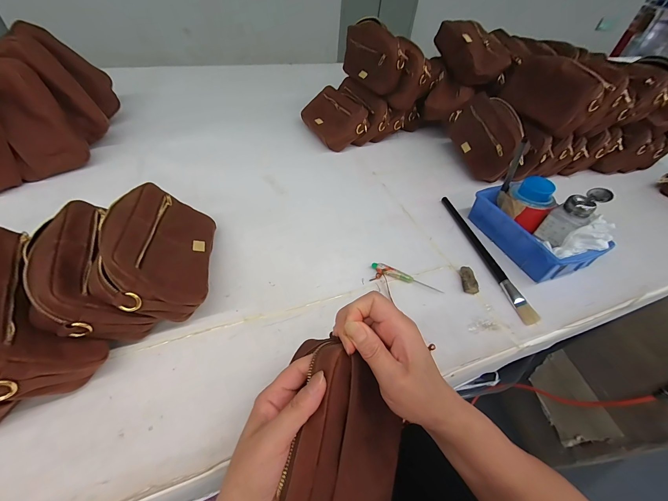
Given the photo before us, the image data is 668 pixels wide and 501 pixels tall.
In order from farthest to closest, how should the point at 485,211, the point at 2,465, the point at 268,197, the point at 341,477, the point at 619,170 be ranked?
the point at 619,170, the point at 268,197, the point at 485,211, the point at 2,465, the point at 341,477

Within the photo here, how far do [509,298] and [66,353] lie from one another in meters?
0.577

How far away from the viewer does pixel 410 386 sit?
8.78 inches

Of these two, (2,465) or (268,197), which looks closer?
(2,465)

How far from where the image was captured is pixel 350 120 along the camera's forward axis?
2.334 ft

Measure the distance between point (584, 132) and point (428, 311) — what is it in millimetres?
627

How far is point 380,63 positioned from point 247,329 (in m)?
0.667

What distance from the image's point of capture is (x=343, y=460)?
0.783ft

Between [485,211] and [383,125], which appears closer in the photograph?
[485,211]

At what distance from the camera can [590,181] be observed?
834mm

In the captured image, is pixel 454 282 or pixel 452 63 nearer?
pixel 454 282

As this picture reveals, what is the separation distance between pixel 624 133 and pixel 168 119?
3.870ft

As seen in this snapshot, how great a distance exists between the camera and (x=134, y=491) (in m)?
0.264

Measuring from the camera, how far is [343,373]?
247 millimetres

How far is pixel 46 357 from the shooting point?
0.286 meters

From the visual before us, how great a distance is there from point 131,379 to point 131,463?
0.090 m

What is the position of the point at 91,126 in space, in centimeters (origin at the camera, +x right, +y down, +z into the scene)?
(-53.9, -27.6, 64.6)

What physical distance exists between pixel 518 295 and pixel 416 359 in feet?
1.039

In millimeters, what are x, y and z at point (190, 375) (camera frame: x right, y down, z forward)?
(-172, 150, 347)

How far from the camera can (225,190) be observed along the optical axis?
0.631 m

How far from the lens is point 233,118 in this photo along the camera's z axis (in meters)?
0.842

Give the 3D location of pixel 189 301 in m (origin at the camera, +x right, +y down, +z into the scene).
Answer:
(-0.175, 0.062, 0.352)

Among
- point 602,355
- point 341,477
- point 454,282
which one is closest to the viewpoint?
point 341,477
